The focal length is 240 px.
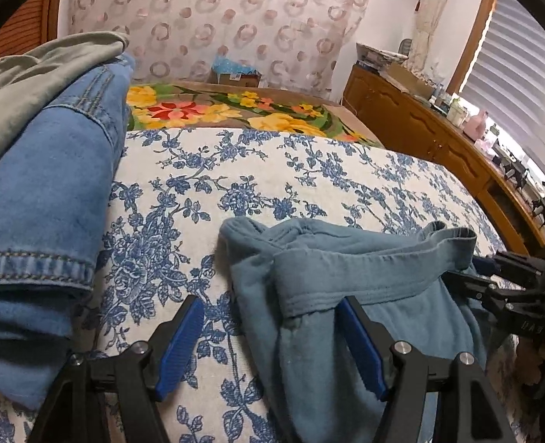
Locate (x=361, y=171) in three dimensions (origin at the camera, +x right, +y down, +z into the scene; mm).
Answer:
(102, -58, 256)

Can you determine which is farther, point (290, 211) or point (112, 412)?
point (290, 211)

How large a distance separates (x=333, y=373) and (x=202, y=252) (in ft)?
0.336

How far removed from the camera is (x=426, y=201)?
0.838 ft

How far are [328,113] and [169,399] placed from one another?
4.240 feet

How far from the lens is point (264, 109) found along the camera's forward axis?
0.991 metres

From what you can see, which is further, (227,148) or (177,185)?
(227,148)

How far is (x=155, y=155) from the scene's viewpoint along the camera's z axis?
0.197 metres

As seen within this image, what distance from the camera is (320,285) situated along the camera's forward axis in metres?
0.109

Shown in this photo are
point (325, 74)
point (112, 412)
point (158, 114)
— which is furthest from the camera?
point (325, 74)

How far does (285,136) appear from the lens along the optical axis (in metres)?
0.261

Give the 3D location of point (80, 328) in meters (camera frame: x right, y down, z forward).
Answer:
(-0.107, 0.057, 0.090)

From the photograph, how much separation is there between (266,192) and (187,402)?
0.517ft

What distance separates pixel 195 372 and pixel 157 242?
8.4 cm

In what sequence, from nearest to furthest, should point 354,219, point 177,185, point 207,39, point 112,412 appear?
point 112,412
point 177,185
point 354,219
point 207,39

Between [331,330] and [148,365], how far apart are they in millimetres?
80

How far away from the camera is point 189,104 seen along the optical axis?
2.948 ft

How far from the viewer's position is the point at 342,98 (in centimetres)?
198.6

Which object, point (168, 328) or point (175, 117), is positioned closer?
point (168, 328)

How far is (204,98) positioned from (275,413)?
3.733 ft

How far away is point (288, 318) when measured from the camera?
10.5 cm

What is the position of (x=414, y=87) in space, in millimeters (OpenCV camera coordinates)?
(983, -956, 1256)

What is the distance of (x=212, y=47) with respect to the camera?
4.601ft
